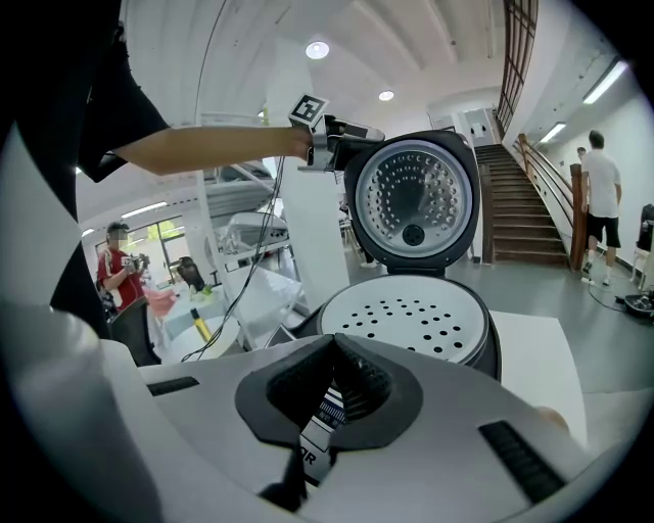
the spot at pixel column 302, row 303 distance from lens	66.7 inches
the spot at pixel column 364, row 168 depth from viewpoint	11.5 inches
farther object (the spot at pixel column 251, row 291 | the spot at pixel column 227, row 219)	the spot at pixel column 227, row 219
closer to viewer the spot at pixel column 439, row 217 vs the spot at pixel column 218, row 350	the spot at pixel column 439, row 217
